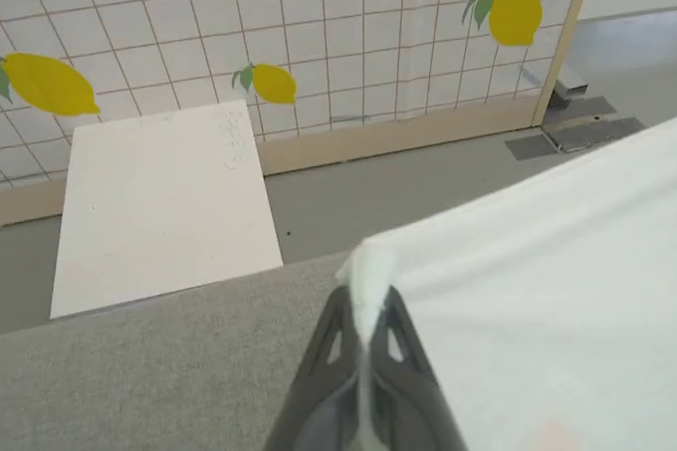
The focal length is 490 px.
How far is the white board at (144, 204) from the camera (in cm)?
54.0
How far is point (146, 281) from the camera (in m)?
0.49
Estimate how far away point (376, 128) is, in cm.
75.6
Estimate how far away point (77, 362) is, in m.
0.19
